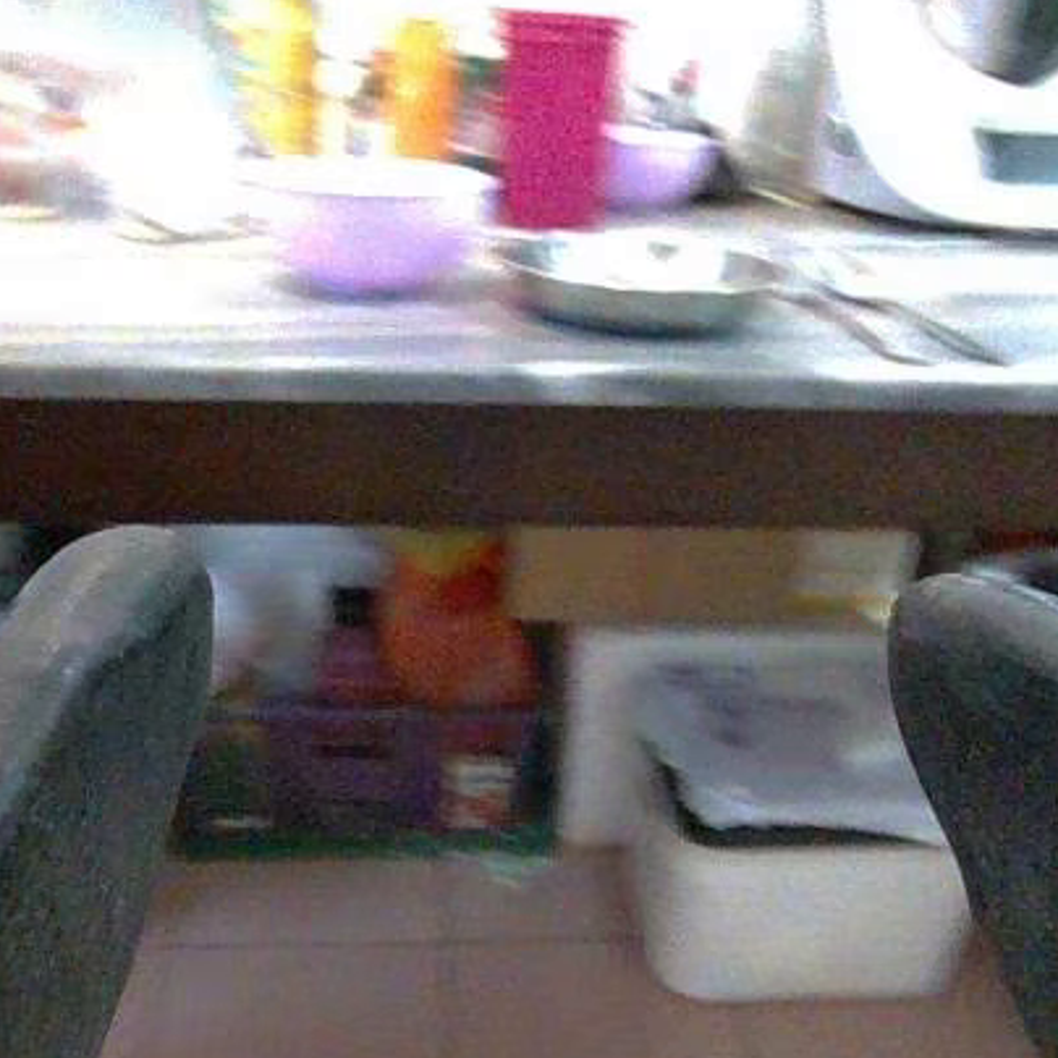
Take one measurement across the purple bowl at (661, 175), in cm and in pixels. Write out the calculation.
Real size ≈ 6.7 cm
Endpoints: (661, 129), (661, 208)
Size in the image = 208 - 129 = 79 px
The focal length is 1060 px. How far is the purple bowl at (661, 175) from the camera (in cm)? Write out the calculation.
Depth = focal length × real size / size in the image = 1060 × 6.7 / 79 = 89.9 cm
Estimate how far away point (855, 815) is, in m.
0.919
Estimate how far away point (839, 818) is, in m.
0.919
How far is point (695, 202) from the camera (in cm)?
101.5
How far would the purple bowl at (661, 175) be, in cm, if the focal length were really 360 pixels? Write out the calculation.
Depth = focal length × real size / size in the image = 360 × 6.7 / 79 = 30.5 cm
